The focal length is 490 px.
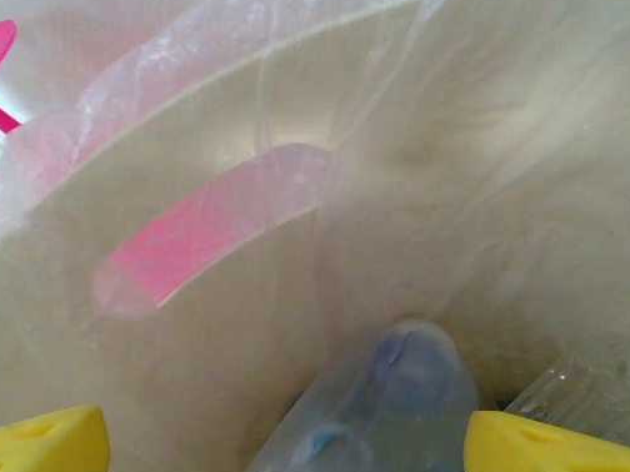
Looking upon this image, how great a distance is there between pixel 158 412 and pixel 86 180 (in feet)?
0.306

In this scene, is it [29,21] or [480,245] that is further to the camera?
[29,21]

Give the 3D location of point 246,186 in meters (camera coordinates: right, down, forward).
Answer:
(-0.020, -0.014, 0.143)

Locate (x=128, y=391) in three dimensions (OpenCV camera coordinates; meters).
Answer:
(-0.063, 0.053, 0.161)

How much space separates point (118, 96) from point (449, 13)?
80 mm

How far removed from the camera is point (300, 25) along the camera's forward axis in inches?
4.34

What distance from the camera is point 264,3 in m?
0.112

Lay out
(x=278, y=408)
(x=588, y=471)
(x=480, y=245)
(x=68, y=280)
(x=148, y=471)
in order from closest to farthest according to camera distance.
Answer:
1. (x=588, y=471)
2. (x=68, y=280)
3. (x=480, y=245)
4. (x=148, y=471)
5. (x=278, y=408)

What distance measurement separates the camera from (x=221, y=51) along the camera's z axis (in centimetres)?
11.6

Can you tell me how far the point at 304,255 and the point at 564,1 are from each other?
0.336 feet

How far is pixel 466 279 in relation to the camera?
0.177 metres

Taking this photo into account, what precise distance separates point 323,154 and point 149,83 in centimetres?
4.9

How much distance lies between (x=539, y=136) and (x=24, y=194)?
12.8 cm

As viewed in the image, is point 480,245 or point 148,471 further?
point 148,471

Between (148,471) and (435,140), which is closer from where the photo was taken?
(435,140)

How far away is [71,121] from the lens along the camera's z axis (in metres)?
0.124

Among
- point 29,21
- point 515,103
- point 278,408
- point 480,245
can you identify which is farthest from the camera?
point 29,21

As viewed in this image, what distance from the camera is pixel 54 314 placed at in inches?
5.34

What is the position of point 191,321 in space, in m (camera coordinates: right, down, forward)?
(-0.042, 0.029, 0.166)

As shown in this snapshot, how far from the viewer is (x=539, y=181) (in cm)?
12.9

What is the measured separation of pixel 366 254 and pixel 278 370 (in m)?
0.070

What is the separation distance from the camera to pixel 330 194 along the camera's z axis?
0.149 meters

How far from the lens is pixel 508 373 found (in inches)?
8.62
